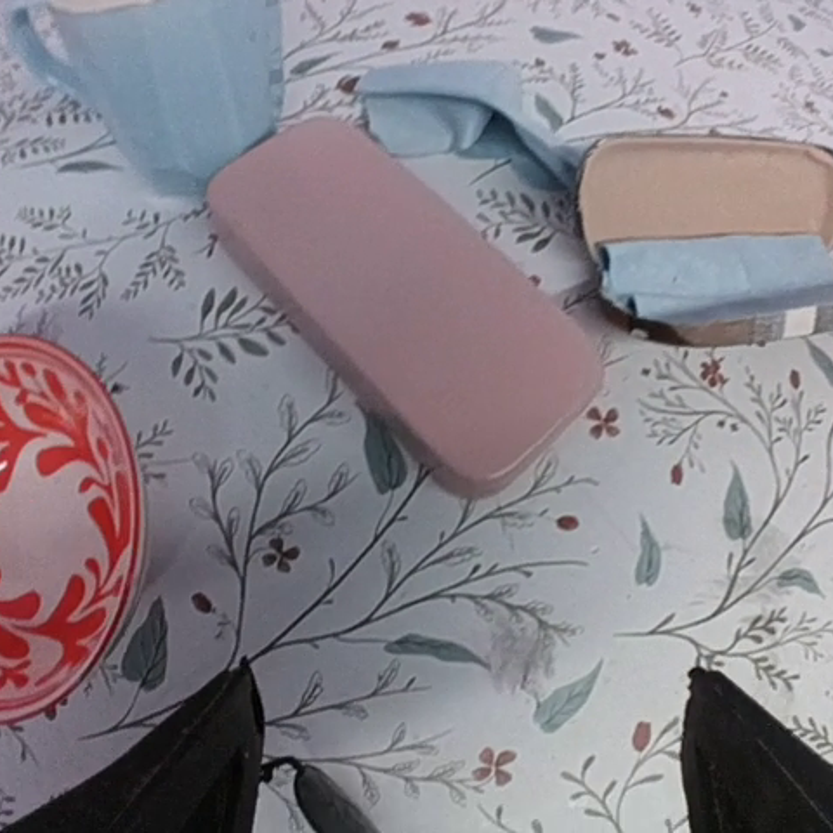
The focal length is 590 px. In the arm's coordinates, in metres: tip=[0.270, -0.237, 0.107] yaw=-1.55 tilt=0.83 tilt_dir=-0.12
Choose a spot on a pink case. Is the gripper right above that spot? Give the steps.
Pink case: at (445, 339)
Going straight down, the gripper lands at: (425, 669)
Gap right in the image: about 0.001 m
Gap up in the image: about 0.105 m
Image right, in the arm's axes = (cos(yaw), sin(yaw)) = (cos(-1.55), sin(-1.55)) = (0.021, -1.000)
Image up, in the arm's axes = (-sin(yaw), cos(yaw)) = (1.000, 0.021)
Move = gap right * image right + gap up * image up = 0.001 * (0.021, -1.000) + 0.105 * (1.000, 0.021) = (0.105, 0.001) m
New position = tip + move = (0.270, -0.237) + (0.105, 0.001) = (0.375, -0.236) m
Length of the move = sqrt(0.105^2 + 0.001^2) = 0.105 m
Lined up (within 0.02 m)? 0.105 >= 0.02, so no
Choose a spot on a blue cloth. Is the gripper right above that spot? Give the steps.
Blue cloth: at (460, 108)
Going straight down, the gripper lands at: (425, 669)
Gap right in the image: about 0.007 m
Gap up in the image: about 0.229 m
Image right, in the arm's axes = (cos(yaw), sin(yaw)) = (cos(-1.55), sin(-1.55)) = (0.021, -1.000)
Image up, in the arm's axes = (-sin(yaw), cos(yaw)) = (1.000, 0.021)
Move = gap right * image right + gap up * image up = 0.007 * (0.021, -1.000) + 0.229 * (1.000, 0.021) = (0.229, -0.002) m
New position = tip + move = (0.270, -0.237) + (0.229, -0.002) = (0.499, -0.239) m
Length of the move = sqrt(0.229^2 + (-0.002)^2) = 0.229 m
Lined up (within 0.02 m)? 0.229 >= 0.02, so no
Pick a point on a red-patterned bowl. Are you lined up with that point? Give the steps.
Red-patterned bowl: at (32, 524)
Going straight down, the gripper lands at: (425, 669)
Gap right in the image: about -0.142 m
Gap up in the image: about 0.036 m
Image right, in the arm's axes = (cos(yaw), sin(yaw)) = (cos(-1.55), sin(-1.55)) = (0.021, -1.000)
Image up, in the arm's axes = (-sin(yaw), cos(yaw)) = (1.000, 0.021)
Move = gap right * image right + gap up * image up = -0.142 * (0.021, -1.000) + 0.036 * (1.000, 0.021) = (0.033, 0.143) m
New position = tip + move = (0.270, -0.237) + (0.033, 0.143) = (0.303, -0.094) m
Length of the move = sqrt(0.033^2 + 0.143^2) = 0.147 m
Lined up (within 0.02 m)? 0.147 >= 0.02, so no
